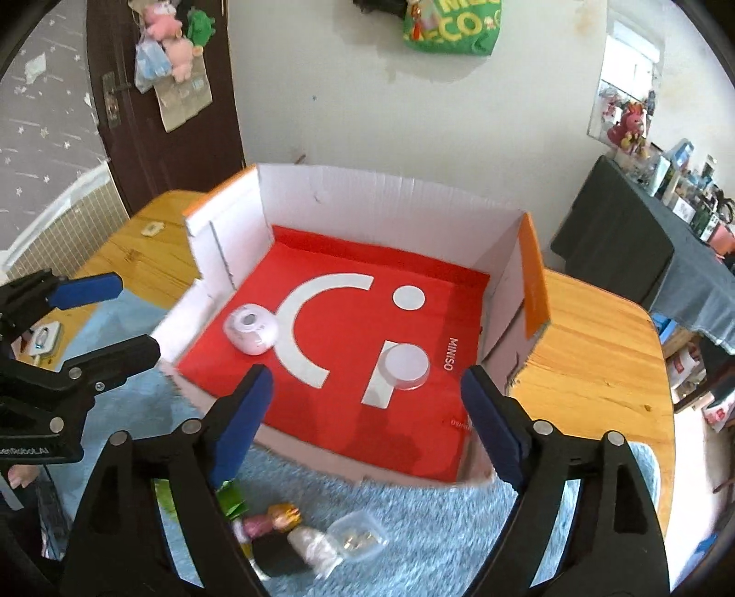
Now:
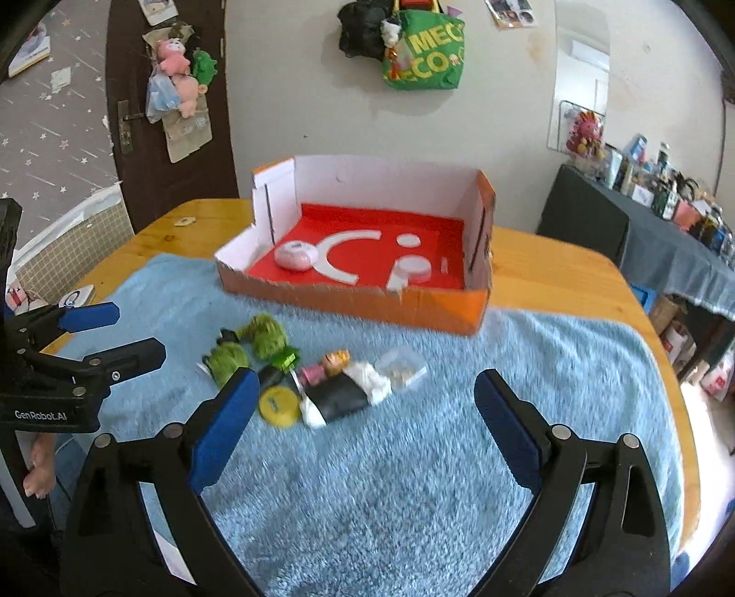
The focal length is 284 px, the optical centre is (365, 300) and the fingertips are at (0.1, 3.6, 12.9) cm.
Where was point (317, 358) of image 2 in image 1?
[264, 507]
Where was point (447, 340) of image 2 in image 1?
[425, 493]
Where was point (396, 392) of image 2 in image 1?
[348, 561]
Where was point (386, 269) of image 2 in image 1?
[369, 359]
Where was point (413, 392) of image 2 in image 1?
[367, 562]
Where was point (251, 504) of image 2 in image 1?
out of view
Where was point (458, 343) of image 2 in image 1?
[439, 496]
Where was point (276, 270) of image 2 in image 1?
[226, 349]
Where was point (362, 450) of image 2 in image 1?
out of view
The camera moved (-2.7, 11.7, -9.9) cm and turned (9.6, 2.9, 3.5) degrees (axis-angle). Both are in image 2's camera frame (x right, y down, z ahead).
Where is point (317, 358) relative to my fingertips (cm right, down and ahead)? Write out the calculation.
Match in image 1: (264, 507)
Lens distortion: too large to triangulate
Estimated depth ≈ 22.0 cm
Right of the camera ≈ -3.8 cm
Down from the camera ≈ 4.7 cm
Offset = (right, down, depth) − fingertips = (-3.8, 4.7, 22.0) − (0.1, 3.6, 12.9) = (-3.9, 1.1, 9.1) cm
Between the fingers? no
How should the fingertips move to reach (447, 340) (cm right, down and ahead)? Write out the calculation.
Match in image 1: (425, 493)
Lens distortion: too large to triangulate
Estimated depth ≈ 23.6 cm
Right of the camera ≈ 7.1 cm
Down from the camera ≈ 3.5 cm
Offset = (right, down, depth) − fingertips = (7.1, 3.5, 23.6) − (0.1, 3.6, 12.9) = (7.0, -0.1, 10.7) cm
Between the fingers? no
